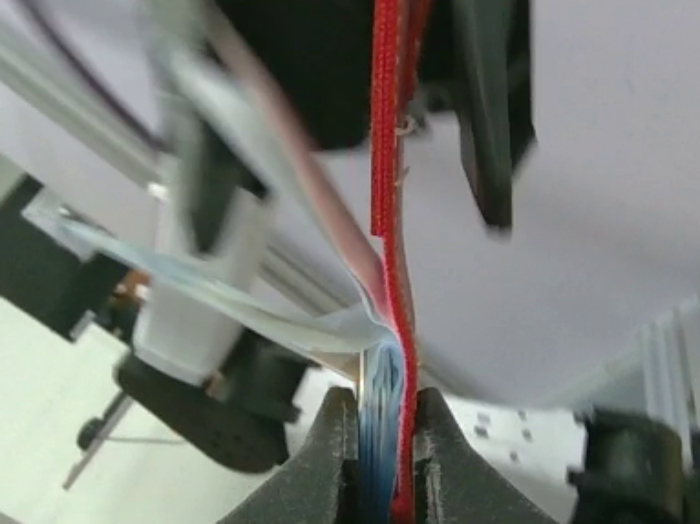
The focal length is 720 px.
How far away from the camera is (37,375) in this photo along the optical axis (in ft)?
9.287

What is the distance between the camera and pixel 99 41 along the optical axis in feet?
2.322

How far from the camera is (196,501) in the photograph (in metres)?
2.861

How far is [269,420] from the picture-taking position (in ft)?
1.597

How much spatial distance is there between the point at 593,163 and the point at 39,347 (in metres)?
2.705

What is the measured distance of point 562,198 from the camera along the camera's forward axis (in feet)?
2.222

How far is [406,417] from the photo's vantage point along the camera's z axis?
0.113 metres

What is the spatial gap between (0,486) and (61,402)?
0.383m

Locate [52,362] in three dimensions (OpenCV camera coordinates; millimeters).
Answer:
(-1179, 402, 2888)

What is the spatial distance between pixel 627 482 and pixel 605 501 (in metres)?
0.018

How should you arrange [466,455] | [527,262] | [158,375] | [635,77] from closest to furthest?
1. [466,455]
2. [158,375]
3. [635,77]
4. [527,262]

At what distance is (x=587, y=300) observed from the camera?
0.736m

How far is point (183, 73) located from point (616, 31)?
500 millimetres

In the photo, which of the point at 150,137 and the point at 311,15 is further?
the point at 150,137

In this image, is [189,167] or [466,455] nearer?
[466,455]

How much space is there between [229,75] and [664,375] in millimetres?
612

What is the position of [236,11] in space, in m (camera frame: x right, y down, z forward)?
(-0.031, -0.069, 0.208)

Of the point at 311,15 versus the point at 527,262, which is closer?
the point at 311,15

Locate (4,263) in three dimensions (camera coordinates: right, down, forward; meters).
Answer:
(-0.546, 0.005, 1.169)

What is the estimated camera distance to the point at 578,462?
0.439 meters

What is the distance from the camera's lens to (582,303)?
74.0cm

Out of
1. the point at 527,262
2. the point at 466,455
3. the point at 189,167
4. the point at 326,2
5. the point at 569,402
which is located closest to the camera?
the point at 466,455

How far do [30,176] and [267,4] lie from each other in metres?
1.015
